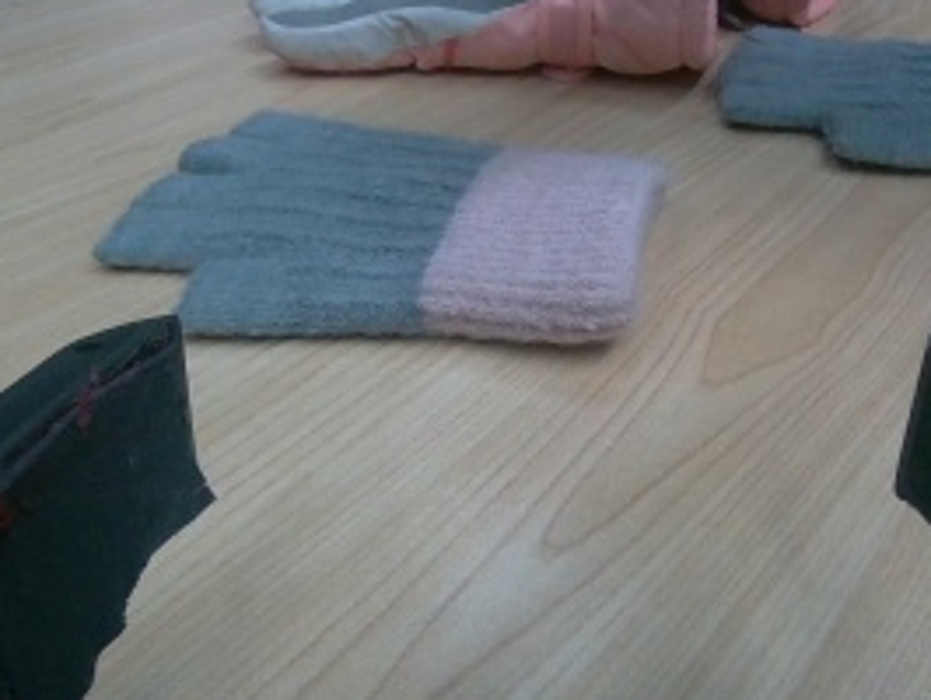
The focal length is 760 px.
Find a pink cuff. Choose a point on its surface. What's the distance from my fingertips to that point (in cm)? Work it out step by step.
Where the fingertips would meet: pixel (540, 376), depth ≈ 11.4 cm
Pink cuff: pixel (544, 250), depth ≈ 19.5 cm
Forward = object depth - fingertip depth = 19.5 - 11.4 = 8.1 cm
Right of the fingertips ≈ 0.8 cm
Down from the fingertips ≈ -2.7 cm
Distance = √(forward² + right² + down²) = √(8.1² + 0.8² + (-2.7)²) = 8.6 cm
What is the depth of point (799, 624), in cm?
13.1
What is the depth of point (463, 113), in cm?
29.2
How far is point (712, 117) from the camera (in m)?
0.282
